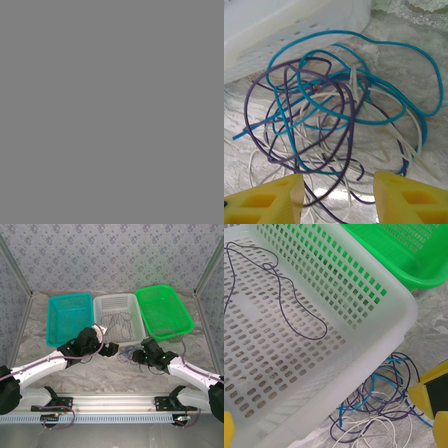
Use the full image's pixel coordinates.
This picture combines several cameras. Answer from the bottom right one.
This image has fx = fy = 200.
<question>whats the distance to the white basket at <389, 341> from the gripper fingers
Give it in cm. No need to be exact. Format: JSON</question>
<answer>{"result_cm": 13}</answer>
